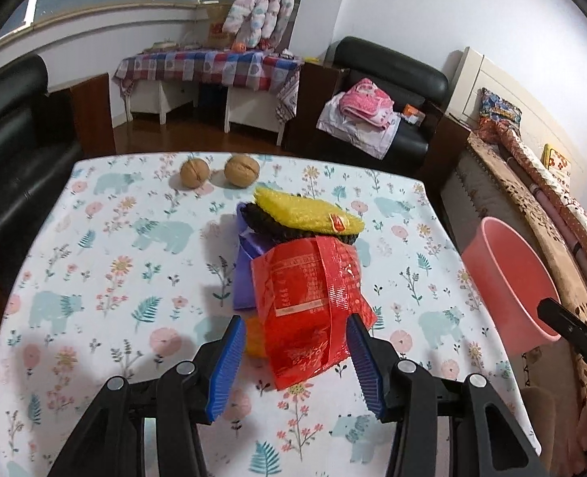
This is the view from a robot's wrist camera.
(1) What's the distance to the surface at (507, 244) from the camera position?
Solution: 12.7 inches
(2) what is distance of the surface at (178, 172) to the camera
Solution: 10.5 inches
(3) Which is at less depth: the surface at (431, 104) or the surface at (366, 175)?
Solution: the surface at (366, 175)
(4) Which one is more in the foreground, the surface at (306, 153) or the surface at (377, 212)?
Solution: the surface at (377, 212)
